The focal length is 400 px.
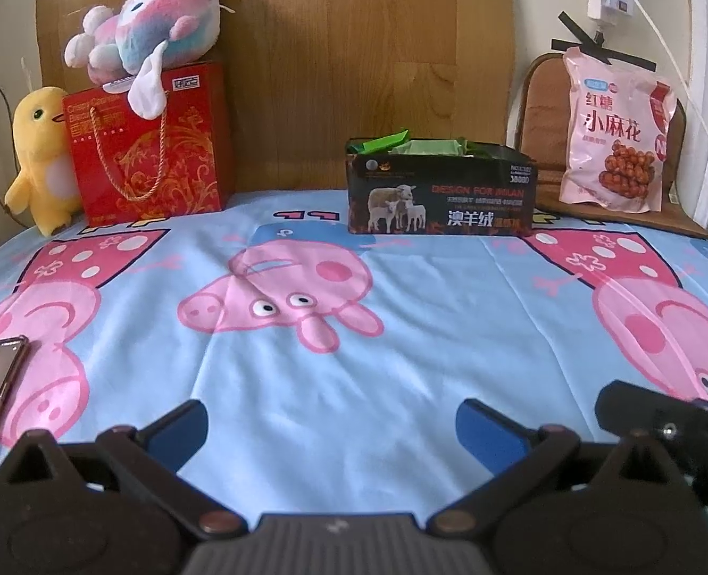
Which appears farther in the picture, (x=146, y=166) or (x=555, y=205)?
(x=555, y=205)

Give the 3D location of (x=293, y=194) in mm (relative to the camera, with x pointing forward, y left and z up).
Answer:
(518, 80, 125)

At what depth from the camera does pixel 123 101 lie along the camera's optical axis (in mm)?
380

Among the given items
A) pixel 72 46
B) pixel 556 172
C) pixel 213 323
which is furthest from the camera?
pixel 556 172

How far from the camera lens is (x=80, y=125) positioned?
0.384 meters

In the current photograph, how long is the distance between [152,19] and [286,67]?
20.6 cm

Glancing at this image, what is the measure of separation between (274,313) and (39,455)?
0.220 m

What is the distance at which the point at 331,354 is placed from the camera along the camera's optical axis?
246mm

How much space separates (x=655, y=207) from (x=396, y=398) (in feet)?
1.918

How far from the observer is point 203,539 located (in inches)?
2.02

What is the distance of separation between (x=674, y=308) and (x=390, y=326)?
0.278 metres

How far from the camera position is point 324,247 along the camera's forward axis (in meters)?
0.370

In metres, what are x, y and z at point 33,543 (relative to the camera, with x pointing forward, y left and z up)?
(0.037, 0.051, -0.040)

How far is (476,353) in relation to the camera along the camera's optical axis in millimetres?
245

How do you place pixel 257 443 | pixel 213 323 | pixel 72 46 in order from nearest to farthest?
pixel 257 443, pixel 213 323, pixel 72 46

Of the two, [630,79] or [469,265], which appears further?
[630,79]

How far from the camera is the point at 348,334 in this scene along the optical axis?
26.3 cm

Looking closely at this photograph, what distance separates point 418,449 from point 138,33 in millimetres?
476

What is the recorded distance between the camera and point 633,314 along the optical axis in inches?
10.89

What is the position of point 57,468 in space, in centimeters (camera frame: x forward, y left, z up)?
(5.9, 6.2, -3.7)

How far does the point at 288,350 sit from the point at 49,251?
39.0 centimetres

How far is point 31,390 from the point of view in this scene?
205 millimetres

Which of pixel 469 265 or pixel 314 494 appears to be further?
pixel 469 265
